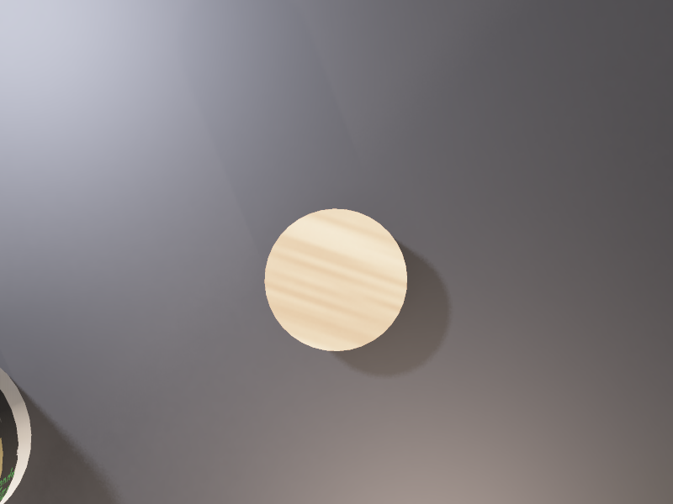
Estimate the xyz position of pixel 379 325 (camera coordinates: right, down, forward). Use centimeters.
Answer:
(1.2, 2.0, 32.1)

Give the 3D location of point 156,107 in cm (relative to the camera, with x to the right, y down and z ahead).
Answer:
(-5.6, -4.5, 36.1)

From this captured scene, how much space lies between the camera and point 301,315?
0.321m

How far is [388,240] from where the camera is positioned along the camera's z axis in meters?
0.321

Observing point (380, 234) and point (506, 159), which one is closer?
point (380, 234)

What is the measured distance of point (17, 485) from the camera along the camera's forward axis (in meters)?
0.361

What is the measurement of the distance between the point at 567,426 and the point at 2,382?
17.5 centimetres

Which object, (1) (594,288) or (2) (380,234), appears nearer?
(2) (380,234)

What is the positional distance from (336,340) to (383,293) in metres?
0.019

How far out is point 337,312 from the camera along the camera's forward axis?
32.1 cm

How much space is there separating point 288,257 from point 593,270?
0.102 metres

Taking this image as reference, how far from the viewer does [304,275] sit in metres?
0.321

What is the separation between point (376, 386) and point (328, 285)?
5.4 cm

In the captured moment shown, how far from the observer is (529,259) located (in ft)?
1.185

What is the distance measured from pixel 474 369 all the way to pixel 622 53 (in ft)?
0.358

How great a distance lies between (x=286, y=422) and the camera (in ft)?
1.187

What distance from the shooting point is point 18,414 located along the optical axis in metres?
0.352

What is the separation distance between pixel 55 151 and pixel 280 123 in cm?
7.1

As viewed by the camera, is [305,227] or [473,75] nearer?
[305,227]

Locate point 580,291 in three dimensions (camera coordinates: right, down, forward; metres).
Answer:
(0.076, 0.012, 0.361)

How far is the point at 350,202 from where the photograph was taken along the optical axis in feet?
1.185
